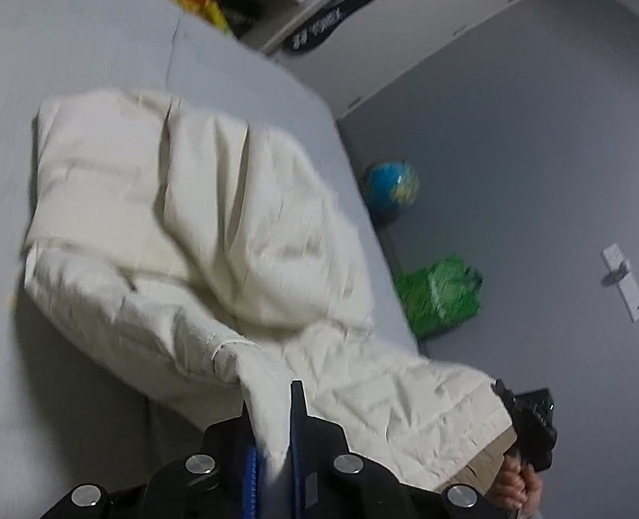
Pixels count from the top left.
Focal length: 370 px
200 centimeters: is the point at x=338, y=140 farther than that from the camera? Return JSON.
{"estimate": false}
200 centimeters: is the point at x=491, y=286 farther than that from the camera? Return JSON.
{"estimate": false}
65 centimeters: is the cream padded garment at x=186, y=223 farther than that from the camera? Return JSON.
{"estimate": false}
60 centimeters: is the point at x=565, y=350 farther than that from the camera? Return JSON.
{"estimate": true}
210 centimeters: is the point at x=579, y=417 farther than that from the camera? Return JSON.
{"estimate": false}
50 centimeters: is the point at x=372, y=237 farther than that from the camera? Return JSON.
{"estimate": true}
